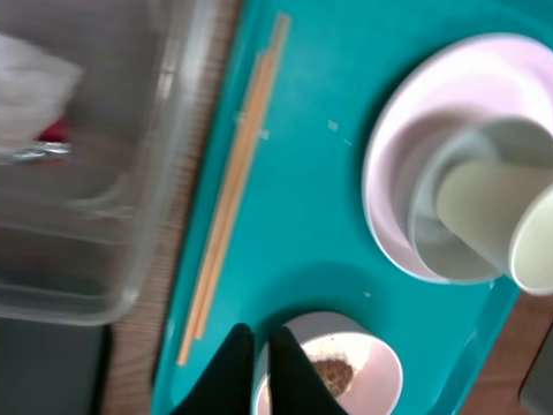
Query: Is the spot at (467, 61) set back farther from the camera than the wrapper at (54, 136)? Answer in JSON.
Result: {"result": true}
